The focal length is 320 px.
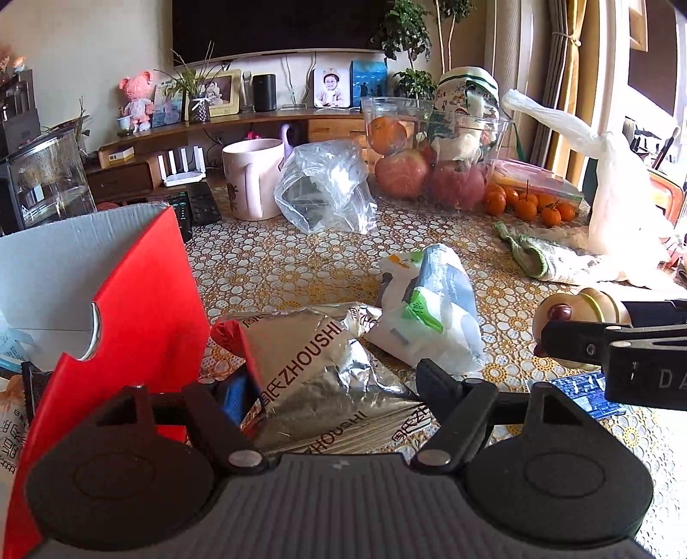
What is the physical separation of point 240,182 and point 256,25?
152.0cm

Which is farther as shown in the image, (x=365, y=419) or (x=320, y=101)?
(x=320, y=101)

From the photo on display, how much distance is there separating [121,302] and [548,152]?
5.543 ft

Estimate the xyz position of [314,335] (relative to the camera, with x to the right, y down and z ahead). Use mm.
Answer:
(-10, 19, 124)

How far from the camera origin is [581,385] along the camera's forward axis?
0.575ft

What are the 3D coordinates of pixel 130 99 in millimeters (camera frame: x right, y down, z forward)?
(-1230, -1096, 1351)

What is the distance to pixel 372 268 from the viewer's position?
318mm

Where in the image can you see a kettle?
(47, 180)

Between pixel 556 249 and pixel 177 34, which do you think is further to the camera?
pixel 177 34

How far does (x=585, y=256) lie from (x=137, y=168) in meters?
1.835

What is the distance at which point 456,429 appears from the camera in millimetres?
69

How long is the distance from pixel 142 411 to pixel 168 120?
1.964 m

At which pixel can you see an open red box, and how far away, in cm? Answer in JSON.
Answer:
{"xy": [141, 310], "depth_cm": 13.8}

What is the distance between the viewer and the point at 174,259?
0.580ft

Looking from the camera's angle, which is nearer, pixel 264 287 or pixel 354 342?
pixel 354 342

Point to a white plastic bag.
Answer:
(618, 202)

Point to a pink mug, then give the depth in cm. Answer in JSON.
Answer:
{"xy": [253, 180], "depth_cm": 35.8}

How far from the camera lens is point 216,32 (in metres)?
1.209

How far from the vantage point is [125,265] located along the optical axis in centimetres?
12.5

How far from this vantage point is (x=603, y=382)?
0.174 metres

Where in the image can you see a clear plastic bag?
(326, 189)

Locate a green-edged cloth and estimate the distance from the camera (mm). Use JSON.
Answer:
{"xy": [545, 258], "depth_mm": 299}

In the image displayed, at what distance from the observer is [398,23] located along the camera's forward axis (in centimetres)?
110.1
